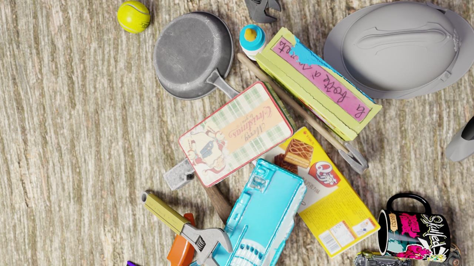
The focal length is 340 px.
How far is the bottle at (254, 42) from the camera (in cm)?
62.5
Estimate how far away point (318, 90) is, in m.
0.580
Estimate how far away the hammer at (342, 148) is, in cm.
64.6
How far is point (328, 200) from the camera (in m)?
0.621
